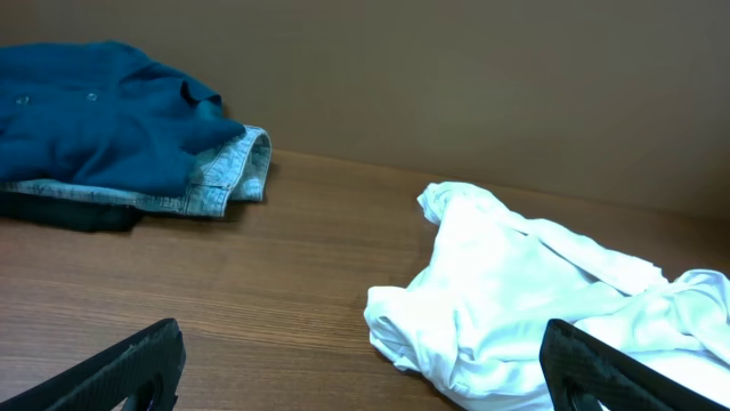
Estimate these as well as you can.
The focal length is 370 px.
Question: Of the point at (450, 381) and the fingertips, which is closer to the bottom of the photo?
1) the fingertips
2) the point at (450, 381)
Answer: 2)

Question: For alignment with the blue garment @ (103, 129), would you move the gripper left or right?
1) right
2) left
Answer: 2)

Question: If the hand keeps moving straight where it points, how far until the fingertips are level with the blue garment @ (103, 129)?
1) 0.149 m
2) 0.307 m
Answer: 2)

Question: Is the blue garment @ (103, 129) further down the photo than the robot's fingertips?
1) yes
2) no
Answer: 2)

